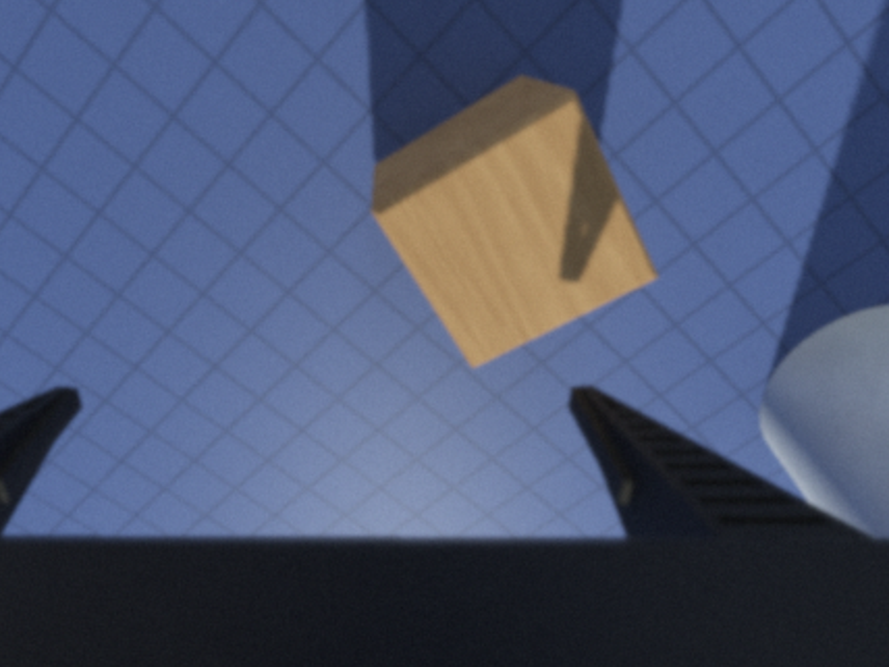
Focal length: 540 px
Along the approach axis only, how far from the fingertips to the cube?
0.5 inches or so.

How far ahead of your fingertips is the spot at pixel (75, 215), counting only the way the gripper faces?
Close to 2.2 inches.

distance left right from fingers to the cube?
1.4 inches to the right, roughly.

